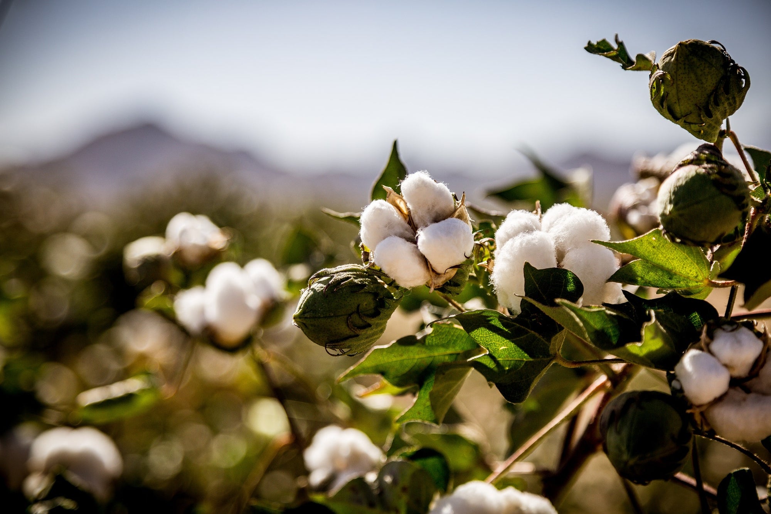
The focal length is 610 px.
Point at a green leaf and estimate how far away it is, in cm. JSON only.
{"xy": [416, 356], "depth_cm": 29.7}
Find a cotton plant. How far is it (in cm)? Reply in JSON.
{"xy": [555, 251], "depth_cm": 27.7}
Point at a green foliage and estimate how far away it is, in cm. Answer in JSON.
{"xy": [664, 265], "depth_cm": 26.4}
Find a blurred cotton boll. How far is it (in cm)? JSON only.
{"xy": [491, 500], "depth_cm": 30.6}
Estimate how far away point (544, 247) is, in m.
0.264
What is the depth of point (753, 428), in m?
0.225
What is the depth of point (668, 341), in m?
0.237
